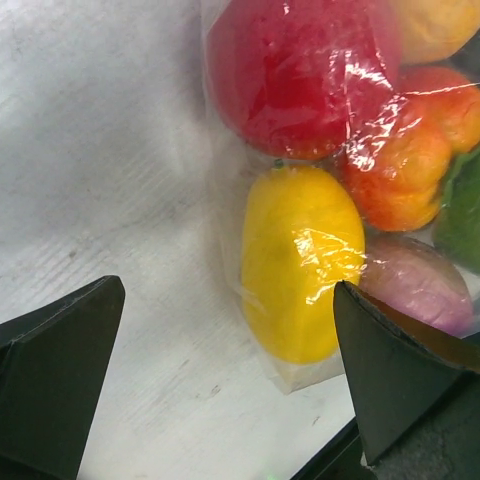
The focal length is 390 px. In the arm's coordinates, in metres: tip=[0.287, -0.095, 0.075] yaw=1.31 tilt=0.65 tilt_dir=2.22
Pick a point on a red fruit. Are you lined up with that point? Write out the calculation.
Red fruit: at (303, 70)
Spot straight below the gripper: (179, 234)
Gap right in the picture: about 0.033 m
Gap up in the picture: about 0.077 m
Picture right, in the arm's axes = (cos(yaw), sin(yaw)) = (cos(1.31), sin(1.31)) = (0.258, 0.966)
Picture up, in the arm's axes = (-sin(yaw), cos(yaw)) = (-0.966, 0.258)
Move = gap right * picture right + gap up * picture up = 0.033 * (0.258, 0.966) + 0.077 * (-0.966, 0.258) = (-0.066, 0.052) m
Target = tip + move = (0.287, -0.095) + (-0.066, 0.052) = (0.221, -0.043) m
Distance to move = sqrt((-0.066)^2 + 0.052^2) = 0.084 m
Lined up (within 0.02 m)? 0.084 >= 0.02, so no
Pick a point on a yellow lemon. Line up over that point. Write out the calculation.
Yellow lemon: at (303, 247)
Spot straight below the gripper: (179, 234)
Gap right in the picture: about 0.039 m
Gap up in the picture: about 0.007 m, ignoring height (the point only appears below the landing spot because of the viewpoint)
Picture right, in the arm's axes = (cos(yaw), sin(yaw)) = (cos(1.31), sin(1.31)) = (0.258, 0.966)
Picture up, in the arm's axes = (-sin(yaw), cos(yaw)) = (-0.966, 0.258)
Move = gap right * picture right + gap up * picture up = 0.039 * (0.258, 0.966) + 0.007 * (-0.966, 0.258) = (0.003, 0.039) m
Target = tip + move = (0.287, -0.095) + (0.003, 0.039) = (0.290, -0.056) m
Distance to move = sqrt(0.003^2 + 0.039^2) = 0.039 m
Lined up before the move (within 0.02 m)? 0.039 >= 0.02, so no
